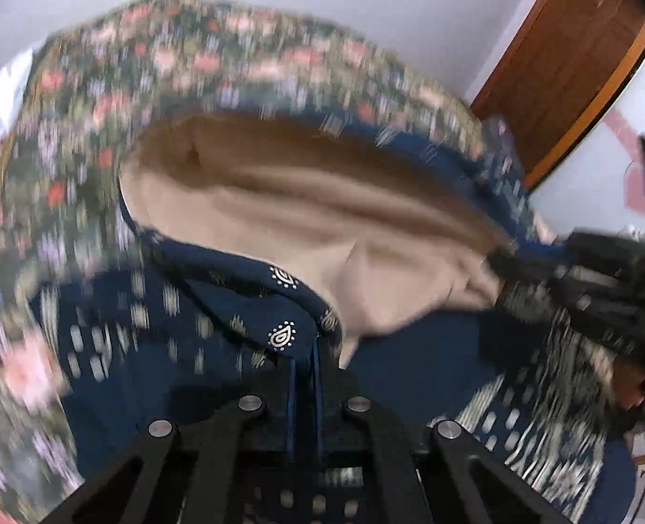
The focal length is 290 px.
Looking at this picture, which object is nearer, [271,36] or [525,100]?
[271,36]

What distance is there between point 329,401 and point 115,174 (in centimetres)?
25.1

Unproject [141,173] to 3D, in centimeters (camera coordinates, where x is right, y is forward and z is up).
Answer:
(-11.4, 15.3, 5.7)

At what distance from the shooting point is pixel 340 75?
0.334 metres

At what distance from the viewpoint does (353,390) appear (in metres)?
0.078

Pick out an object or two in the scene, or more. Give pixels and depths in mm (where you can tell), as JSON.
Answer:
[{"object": "large navy garment", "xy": [230, 300], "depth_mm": 131}, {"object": "wooden door", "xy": [566, 73]}, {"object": "dark floral bedspread", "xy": [83, 125], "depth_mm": 216}]

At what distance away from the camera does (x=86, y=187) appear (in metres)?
0.194

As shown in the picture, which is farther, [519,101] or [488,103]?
[488,103]

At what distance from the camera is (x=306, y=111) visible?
122mm

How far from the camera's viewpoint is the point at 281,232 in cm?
14.7

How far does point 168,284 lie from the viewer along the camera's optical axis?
19.0 cm

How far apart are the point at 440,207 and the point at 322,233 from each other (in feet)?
0.215

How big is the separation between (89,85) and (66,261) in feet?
0.899

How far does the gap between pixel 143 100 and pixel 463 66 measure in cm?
216.7

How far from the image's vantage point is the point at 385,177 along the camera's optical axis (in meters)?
0.140

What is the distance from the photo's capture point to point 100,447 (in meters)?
0.120

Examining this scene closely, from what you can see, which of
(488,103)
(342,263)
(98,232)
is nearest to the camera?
(342,263)

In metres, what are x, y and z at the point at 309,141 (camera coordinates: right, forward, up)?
(-0.006, 0.131, 0.058)
